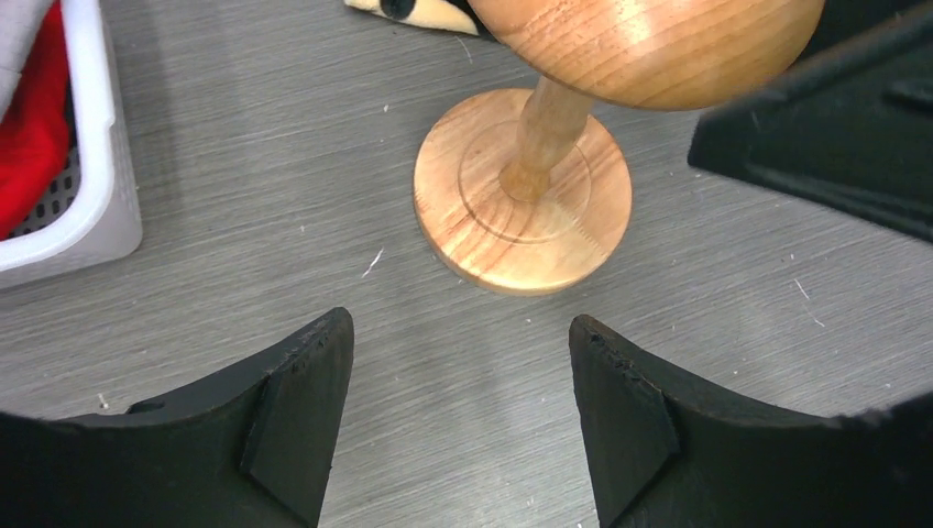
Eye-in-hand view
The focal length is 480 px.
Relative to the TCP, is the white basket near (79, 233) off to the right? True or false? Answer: false
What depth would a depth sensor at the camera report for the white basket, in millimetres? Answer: 218 millimetres
